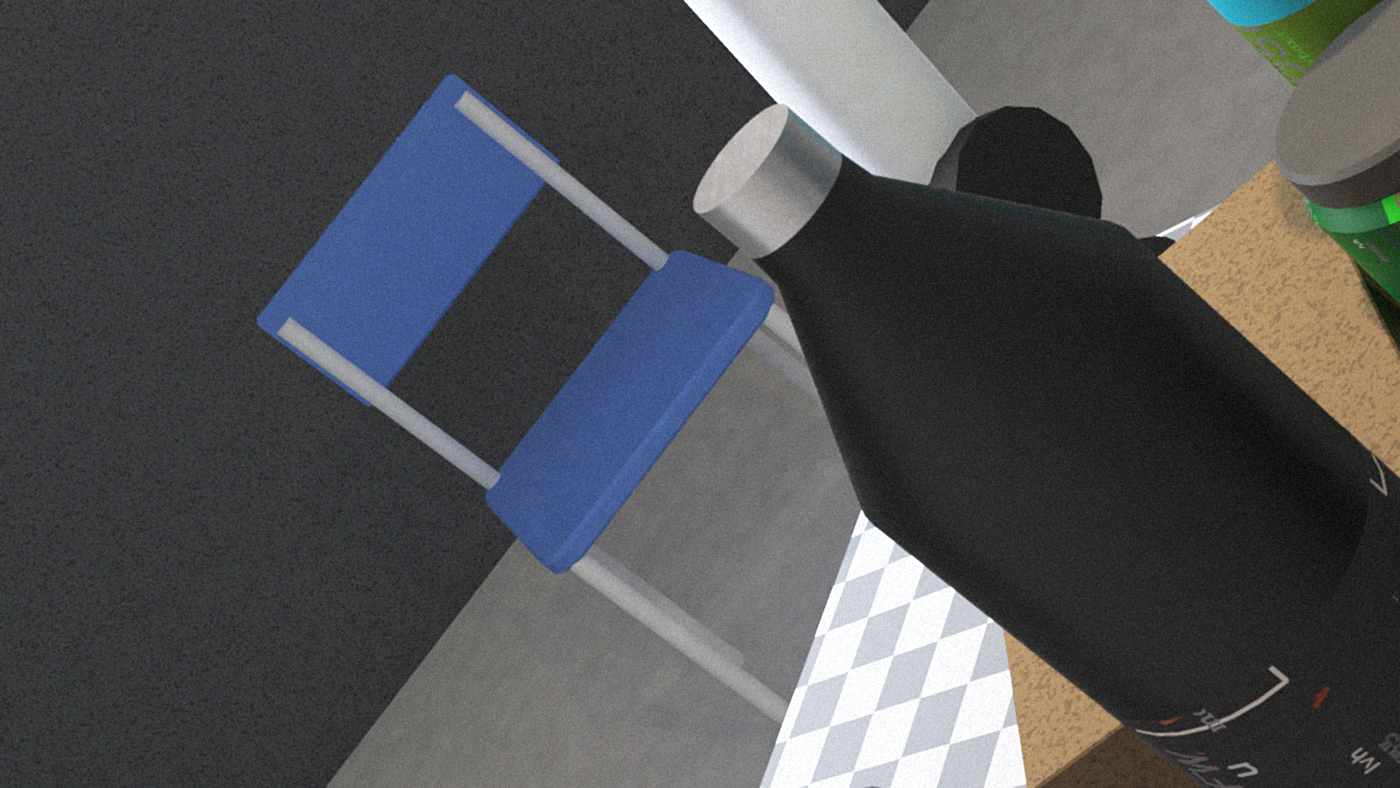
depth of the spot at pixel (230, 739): 4.0 m
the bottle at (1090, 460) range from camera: 0.4 m
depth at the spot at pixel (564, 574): 3.8 m
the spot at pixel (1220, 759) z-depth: 0.5 m
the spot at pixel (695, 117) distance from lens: 4.1 m
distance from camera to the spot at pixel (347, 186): 3.9 m
